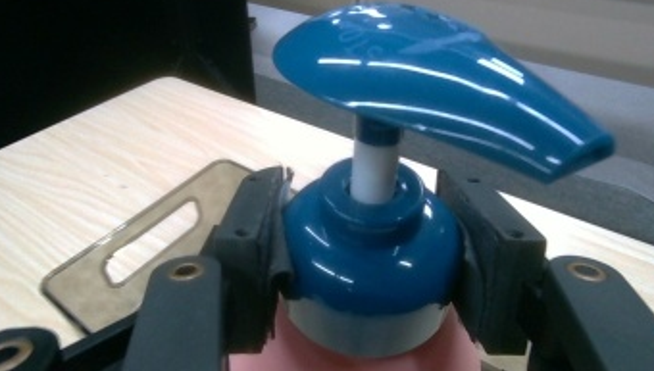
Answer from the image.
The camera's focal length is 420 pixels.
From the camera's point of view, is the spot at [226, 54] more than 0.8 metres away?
Yes
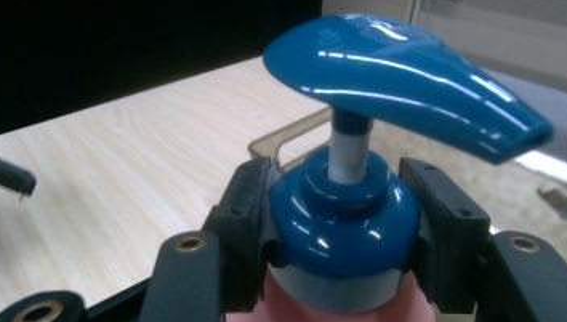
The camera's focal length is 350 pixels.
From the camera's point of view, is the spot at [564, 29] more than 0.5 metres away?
Yes
